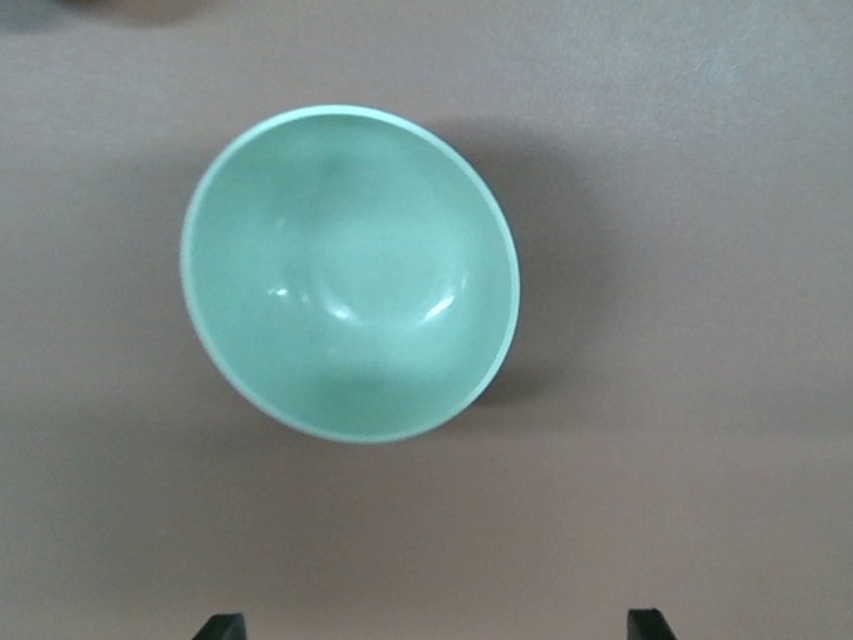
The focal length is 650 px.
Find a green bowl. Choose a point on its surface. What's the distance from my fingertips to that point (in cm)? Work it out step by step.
Where the fingertips would meet: at (439, 619), depth ≈ 16.4 cm
Green bowl: at (350, 265), depth ≈ 30.3 cm
Ahead = object depth - fingertip depth = 30.3 - 16.4 = 13.9 cm
Right of the fingertips ≈ -5.1 cm
Down from the fingertips ≈ -11.5 cm
Straight-line distance = √(ahead² + right² + down²) = √(13.9² + (-5.1)² + (-11.5)²) = 18.7 cm
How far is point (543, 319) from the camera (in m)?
0.307
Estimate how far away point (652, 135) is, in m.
0.272
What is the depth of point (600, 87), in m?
0.267
